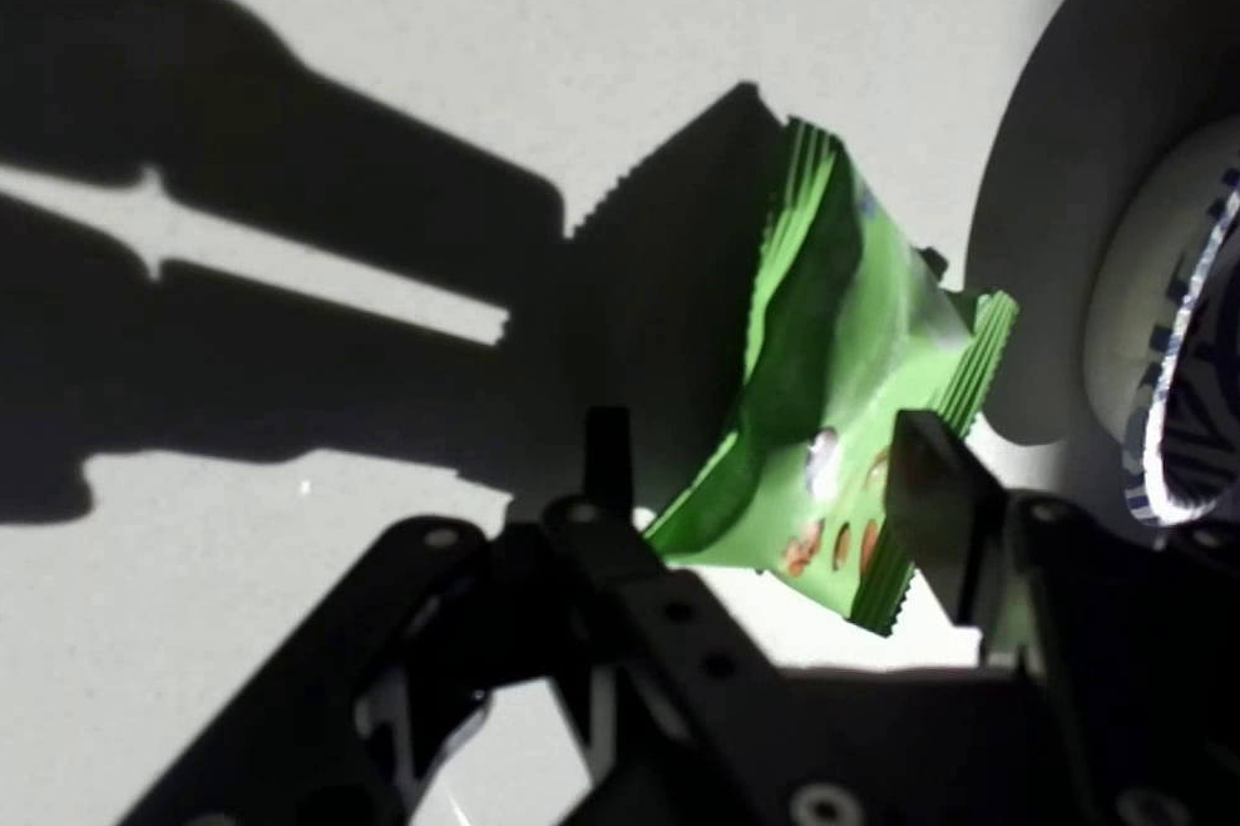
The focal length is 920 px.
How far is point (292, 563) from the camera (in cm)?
14.3
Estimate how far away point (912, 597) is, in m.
0.275
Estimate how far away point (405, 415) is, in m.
0.147
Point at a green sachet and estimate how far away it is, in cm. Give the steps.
Position in the image: (872, 345)
Edge pixels: (776, 575), (896, 229)
Size in the image = √((896 - 776)² + (575 - 229)²) = 366 px
Physical size ≈ 7.4 cm
Distance from the camera = focal length · physical size / size in the image = 920 · 7.4 / 366 = 18.6 cm
